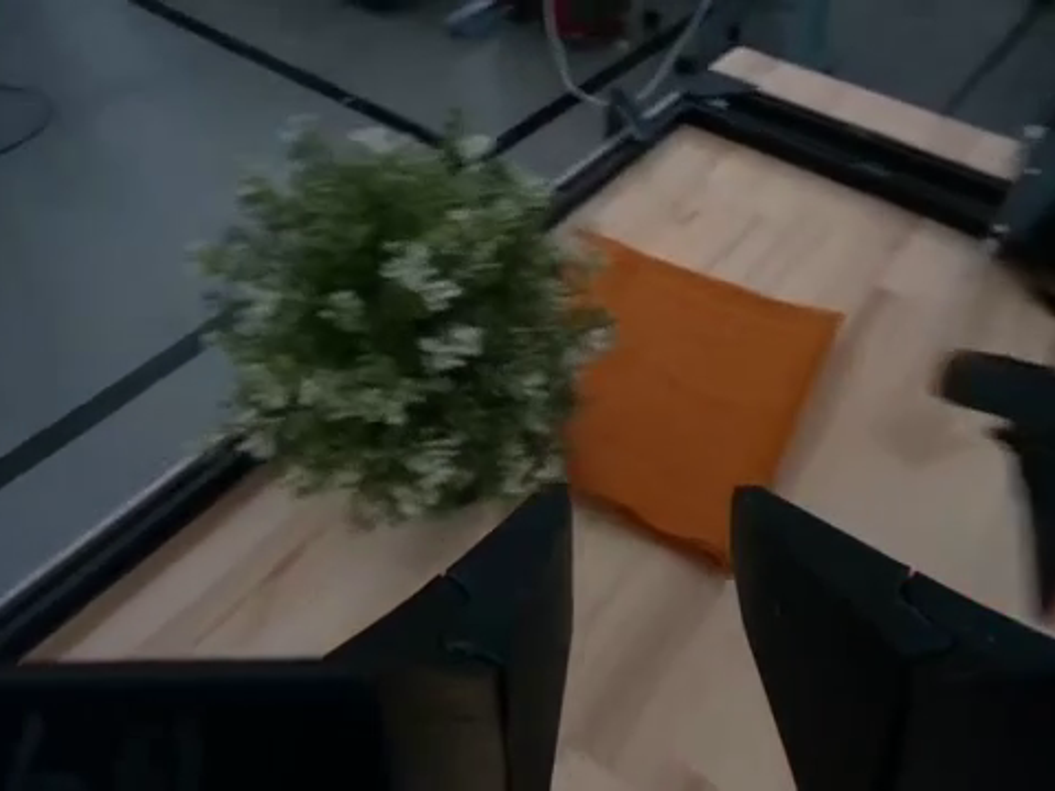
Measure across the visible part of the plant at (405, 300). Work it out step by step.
True size ~ 15.6 cm
Edges: (380, 151), (441, 510)
Size in the image = sqrt((441 - 380)**2 + (510 - 151)**2) = 364 px
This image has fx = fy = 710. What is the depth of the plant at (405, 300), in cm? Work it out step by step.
Depth = focal length * true size / size in the image = 710 * 15.6 / 364 = 30.4 cm
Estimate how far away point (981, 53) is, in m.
2.824
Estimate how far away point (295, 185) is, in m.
0.299
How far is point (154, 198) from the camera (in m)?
2.049
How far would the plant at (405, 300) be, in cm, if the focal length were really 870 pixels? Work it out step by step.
Depth = focal length * true size / size in the image = 870 * 15.6 / 364 = 37.3 cm
